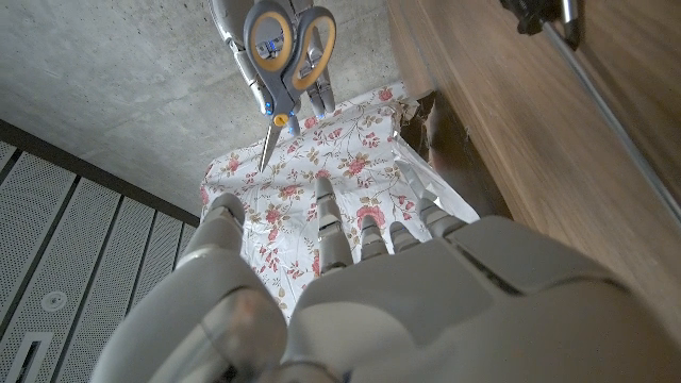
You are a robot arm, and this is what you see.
the depth at the point at (123, 246)? [inches] Answer in a sentence.
=> The range from the camera to the point at (123, 246) is 50.1 inches.
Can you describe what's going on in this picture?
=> A robot hand reaches over a crinkled white sheet printed with red flowers and brown stems, while another robotic hand holds a pair of grey and orange scissors. A wooden surface runs along the right, and a plain grey surface and perforated panels fill the left.
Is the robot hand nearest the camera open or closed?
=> Open
How far apart are the scissors at (289, 45) and the point at (335, 154) in real space, point to point? [inches] Answer in a sentence.
=> The scissors at (289, 45) and the point at (335, 154) sit about 24.9 inches from each other.
how far away is the scissors at (289, 45) from the camera in this shot
[inches] Answer in a sentence.
=> From the viewpoint of this photo, the scissors at (289, 45) are 8.5 inches away.
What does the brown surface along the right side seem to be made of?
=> It seems to be made of wood or a wood-look laminate.
